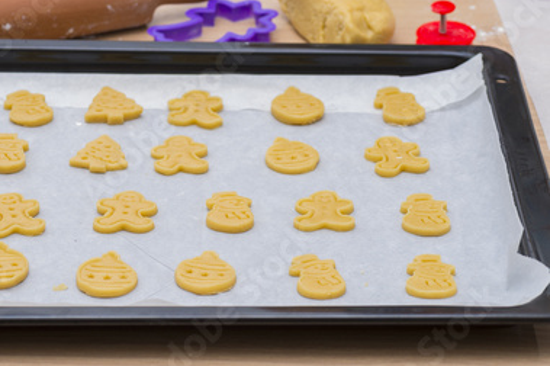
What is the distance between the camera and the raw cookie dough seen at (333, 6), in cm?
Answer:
123 cm
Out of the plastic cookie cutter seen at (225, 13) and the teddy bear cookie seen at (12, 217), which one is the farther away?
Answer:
the plastic cookie cutter
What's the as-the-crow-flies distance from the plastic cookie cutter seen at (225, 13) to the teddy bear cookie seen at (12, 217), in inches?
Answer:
13 in
